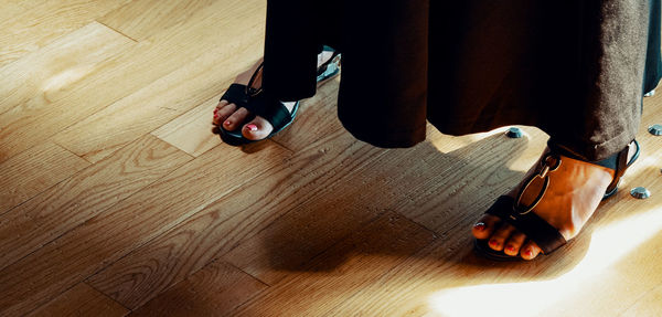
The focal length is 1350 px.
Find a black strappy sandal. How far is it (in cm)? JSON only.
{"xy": [534, 220], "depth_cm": 150.8}
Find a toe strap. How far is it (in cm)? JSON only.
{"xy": [529, 224], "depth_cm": 150.3}
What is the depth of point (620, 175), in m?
1.554
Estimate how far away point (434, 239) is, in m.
1.520
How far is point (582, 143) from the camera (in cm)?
141.3
